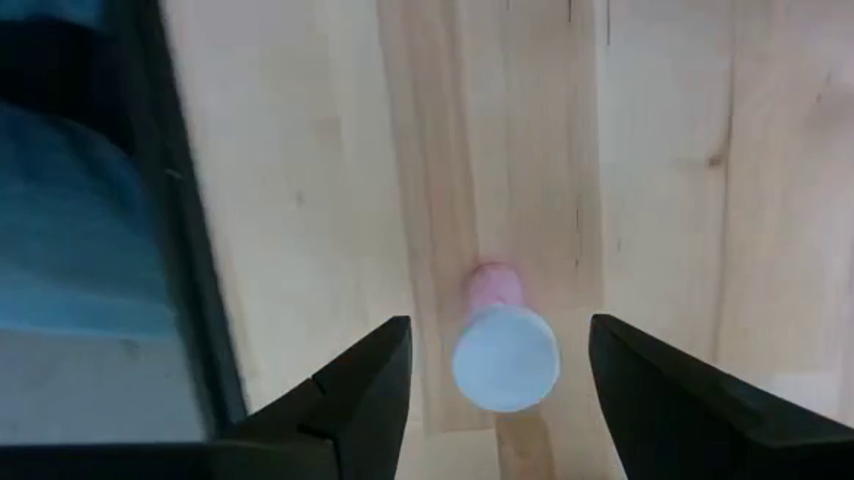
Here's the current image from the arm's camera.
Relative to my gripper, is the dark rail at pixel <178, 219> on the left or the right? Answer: left
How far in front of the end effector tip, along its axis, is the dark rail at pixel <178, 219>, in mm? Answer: 72mm
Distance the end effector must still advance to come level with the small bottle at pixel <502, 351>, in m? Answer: 0.006m
